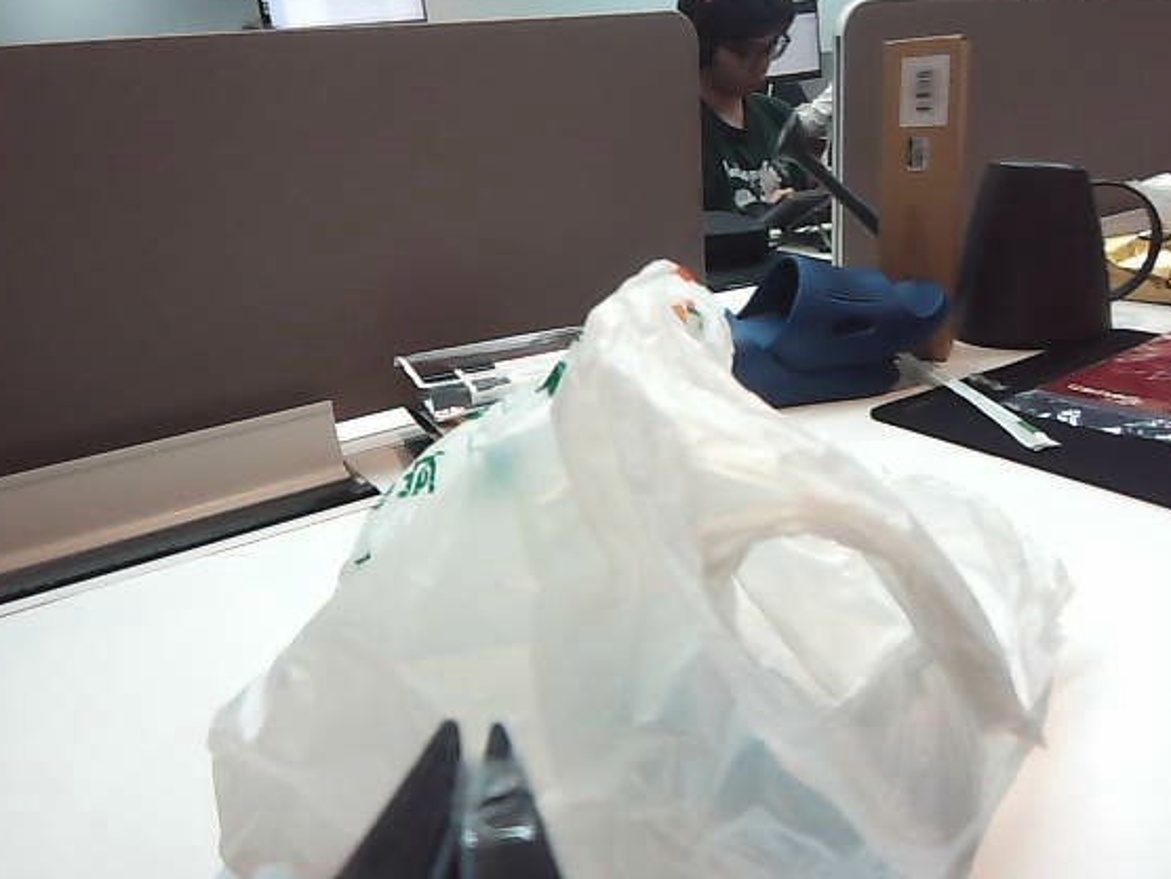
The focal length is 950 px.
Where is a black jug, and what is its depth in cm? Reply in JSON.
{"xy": [1035, 262], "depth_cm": 91.3}
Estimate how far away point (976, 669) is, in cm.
21.3
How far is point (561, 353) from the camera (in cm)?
79.2
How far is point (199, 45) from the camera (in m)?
0.70
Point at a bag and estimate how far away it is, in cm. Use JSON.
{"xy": [618, 610], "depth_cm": 29.7}
